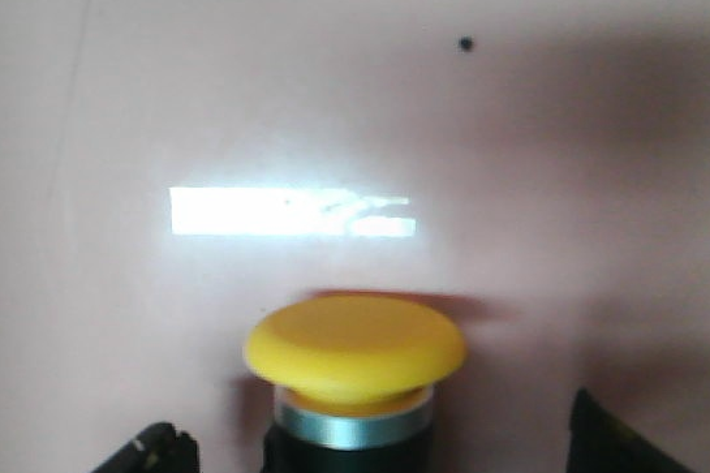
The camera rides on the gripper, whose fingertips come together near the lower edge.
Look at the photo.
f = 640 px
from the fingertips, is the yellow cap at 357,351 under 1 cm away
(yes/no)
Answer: No.
